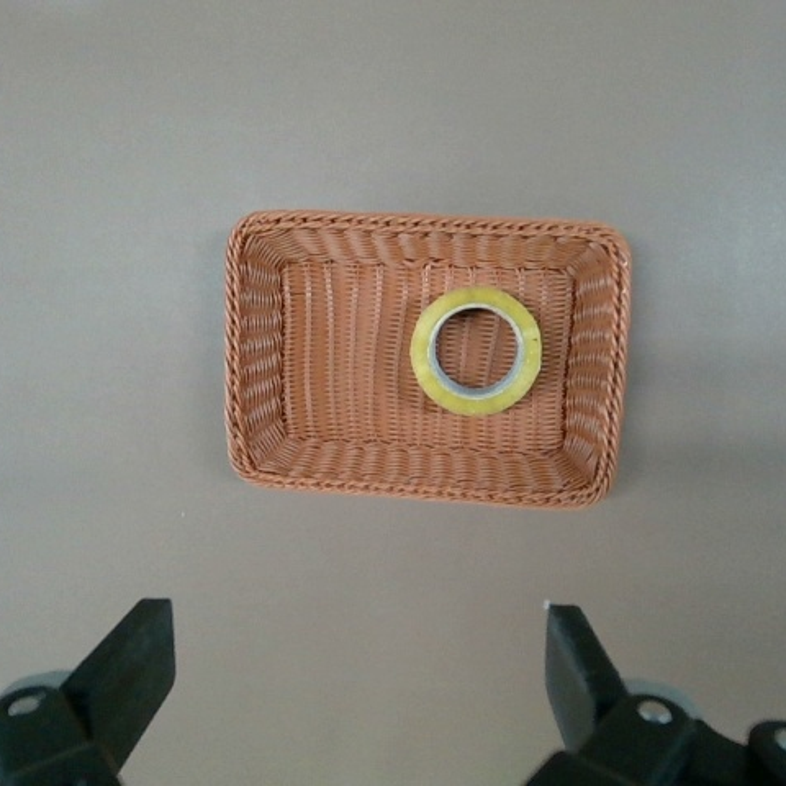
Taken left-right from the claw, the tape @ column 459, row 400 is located 61 mm to the right.
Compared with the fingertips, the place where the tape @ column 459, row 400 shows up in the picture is higher.
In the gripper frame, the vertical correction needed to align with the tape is 27 mm up.
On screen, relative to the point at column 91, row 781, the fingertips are higher.
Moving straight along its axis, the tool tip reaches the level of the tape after 401 mm.
